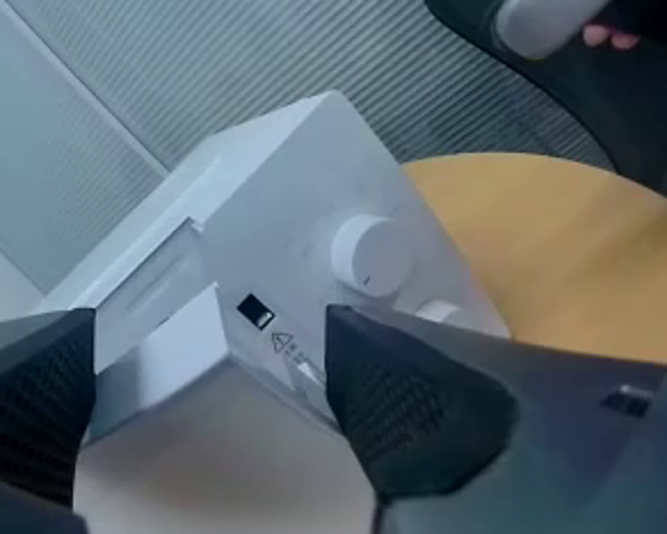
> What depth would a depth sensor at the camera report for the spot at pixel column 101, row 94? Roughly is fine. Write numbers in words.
Seventy-three centimetres
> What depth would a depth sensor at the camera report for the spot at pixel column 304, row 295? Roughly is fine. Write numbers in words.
Seventeen centimetres
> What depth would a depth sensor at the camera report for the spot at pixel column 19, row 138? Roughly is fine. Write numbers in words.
Seventy-nine centimetres
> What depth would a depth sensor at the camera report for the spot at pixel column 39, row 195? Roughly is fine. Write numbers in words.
Ninety-five centimetres
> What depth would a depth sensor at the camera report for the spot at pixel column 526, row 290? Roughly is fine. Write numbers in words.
Thirty-two centimetres
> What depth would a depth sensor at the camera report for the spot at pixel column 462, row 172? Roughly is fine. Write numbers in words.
Forty-eight centimetres
